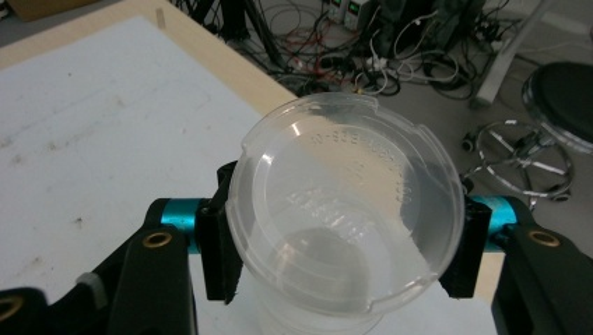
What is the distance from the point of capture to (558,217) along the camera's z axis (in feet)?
3.50

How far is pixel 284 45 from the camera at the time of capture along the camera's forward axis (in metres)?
1.52

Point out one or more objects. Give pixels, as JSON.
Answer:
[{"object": "cup", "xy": [343, 210]}]

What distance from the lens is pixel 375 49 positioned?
1.49 metres

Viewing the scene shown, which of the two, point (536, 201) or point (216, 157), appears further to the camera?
point (536, 201)

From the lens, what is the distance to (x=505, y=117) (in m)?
1.29

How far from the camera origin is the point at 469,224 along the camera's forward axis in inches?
3.16

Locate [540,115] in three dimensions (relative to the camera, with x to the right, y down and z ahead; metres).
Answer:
(0.629, -0.134, 0.775)

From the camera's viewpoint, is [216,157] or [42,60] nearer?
[216,157]

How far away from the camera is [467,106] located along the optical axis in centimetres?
131.9

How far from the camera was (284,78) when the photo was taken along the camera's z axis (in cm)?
137.9

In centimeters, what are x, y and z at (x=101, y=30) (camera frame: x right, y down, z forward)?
(-33.3, -23.5, 51.6)

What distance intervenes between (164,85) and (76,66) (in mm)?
146

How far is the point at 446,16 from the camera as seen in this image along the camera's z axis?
133.9cm

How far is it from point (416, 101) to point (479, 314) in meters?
1.17

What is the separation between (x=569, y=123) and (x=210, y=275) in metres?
0.95

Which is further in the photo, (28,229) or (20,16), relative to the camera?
(20,16)

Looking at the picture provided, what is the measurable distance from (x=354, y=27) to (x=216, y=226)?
1712mm
